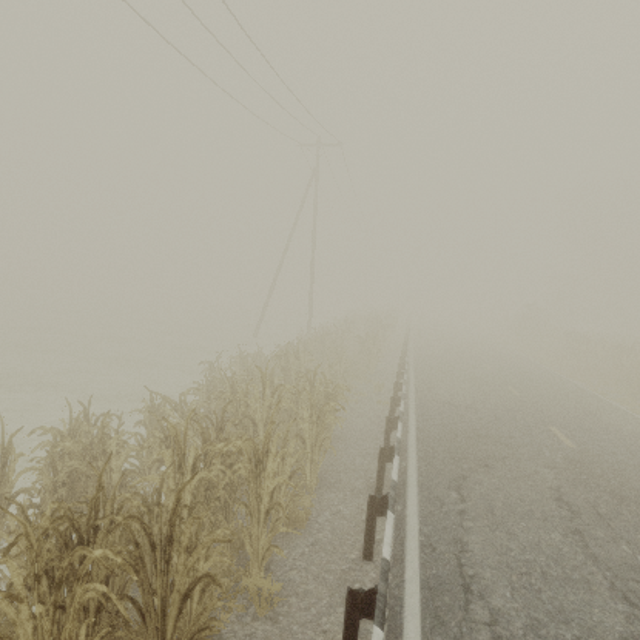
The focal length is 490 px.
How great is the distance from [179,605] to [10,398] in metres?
14.7

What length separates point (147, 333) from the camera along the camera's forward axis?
33.9 metres

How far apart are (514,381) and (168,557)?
18.0 metres

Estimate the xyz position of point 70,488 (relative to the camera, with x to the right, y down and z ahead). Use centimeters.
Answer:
(-337, 233, 678)

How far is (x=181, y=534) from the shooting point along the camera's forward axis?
13.6ft

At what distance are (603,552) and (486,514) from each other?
162cm

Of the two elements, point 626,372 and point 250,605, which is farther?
point 626,372

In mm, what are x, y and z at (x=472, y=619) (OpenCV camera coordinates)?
(1566, 3071, 4704)

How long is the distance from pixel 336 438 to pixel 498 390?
27.5 feet

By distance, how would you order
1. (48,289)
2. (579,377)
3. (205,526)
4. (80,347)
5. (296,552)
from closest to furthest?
(205,526) < (296,552) < (579,377) < (80,347) < (48,289)

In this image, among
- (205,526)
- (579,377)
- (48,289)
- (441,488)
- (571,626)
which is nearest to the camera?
(571,626)

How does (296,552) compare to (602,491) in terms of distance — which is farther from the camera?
(602,491)

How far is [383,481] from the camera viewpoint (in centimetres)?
795

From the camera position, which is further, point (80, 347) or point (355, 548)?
point (80, 347)

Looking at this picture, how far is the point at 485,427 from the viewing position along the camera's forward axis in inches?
472

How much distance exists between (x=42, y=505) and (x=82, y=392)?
11.8 meters

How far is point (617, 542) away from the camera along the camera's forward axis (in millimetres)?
6314

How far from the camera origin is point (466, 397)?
1570 centimetres

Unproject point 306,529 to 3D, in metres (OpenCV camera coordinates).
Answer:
(-0.18, 3.01, 6.82)

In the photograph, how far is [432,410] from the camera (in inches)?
539

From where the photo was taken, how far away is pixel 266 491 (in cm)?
531
